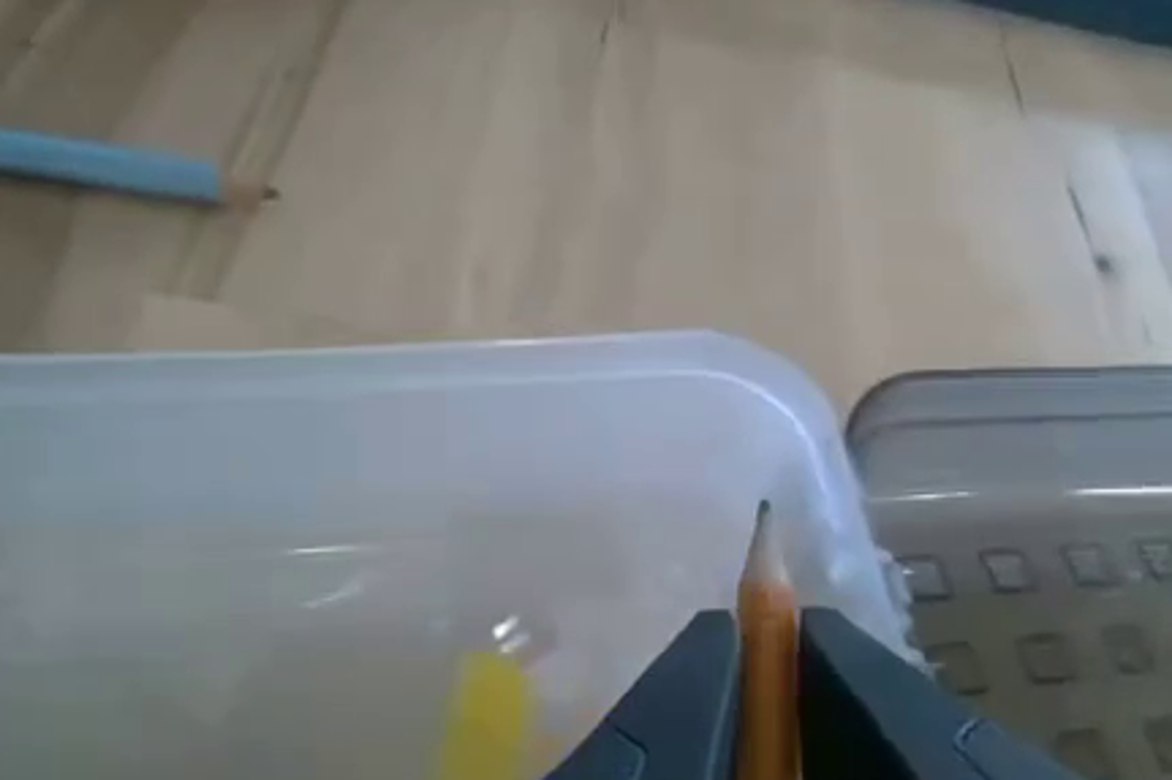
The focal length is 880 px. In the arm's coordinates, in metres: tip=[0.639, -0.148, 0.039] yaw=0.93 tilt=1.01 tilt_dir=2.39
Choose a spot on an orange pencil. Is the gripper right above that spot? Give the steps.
Orange pencil: pixel (760, 683)
Going straight down, the gripper lands at: (711, 731)
Error right in the picture ≈ -0.003 m
Error up in the picture ≈ -0.011 m, ignoring height (the point only appears above the landing spot because of the viewpoint)
Picture right, in the arm's axes = (cos(yaw), sin(yaw)) = (cos(0.93), sin(0.93)) = (0.598, 0.802)
Picture up, in the arm's axes = (-sin(yaw), cos(yaw)) = (-0.802, 0.598)
Move = error right × picture right + error up × picture up = -0.003 × (0.598, 0.802) + (-0.011) × (-0.802, 0.598) = (0.007, -0.009) m
Goal = tip + move = (0.639, -0.148) + (0.007, -0.009) = (0.646, -0.157) m
Distance to move = √(0.007² + (-0.009)²) = 0.011 m
Lined up (within 0.02 m)? 0.011 < 0.02, so yes
